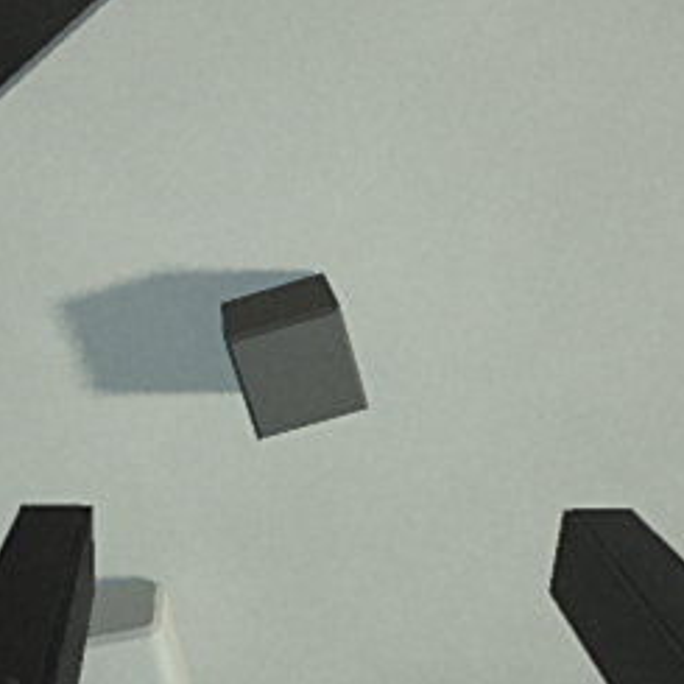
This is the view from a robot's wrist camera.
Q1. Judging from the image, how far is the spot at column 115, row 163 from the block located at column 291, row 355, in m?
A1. 0.061 m.

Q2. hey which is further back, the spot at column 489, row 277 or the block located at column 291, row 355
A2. The spot at column 489, row 277.

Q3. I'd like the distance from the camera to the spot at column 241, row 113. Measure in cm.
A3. 18.0 cm.

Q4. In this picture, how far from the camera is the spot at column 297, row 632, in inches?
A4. 9.3 in.

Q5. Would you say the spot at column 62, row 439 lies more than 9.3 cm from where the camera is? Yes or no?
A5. Yes.

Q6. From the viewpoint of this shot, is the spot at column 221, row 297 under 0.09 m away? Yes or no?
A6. No.

